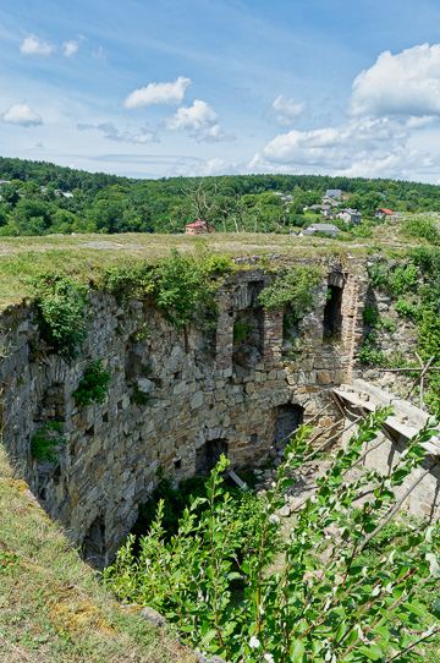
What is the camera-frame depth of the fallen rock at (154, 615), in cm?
270.7
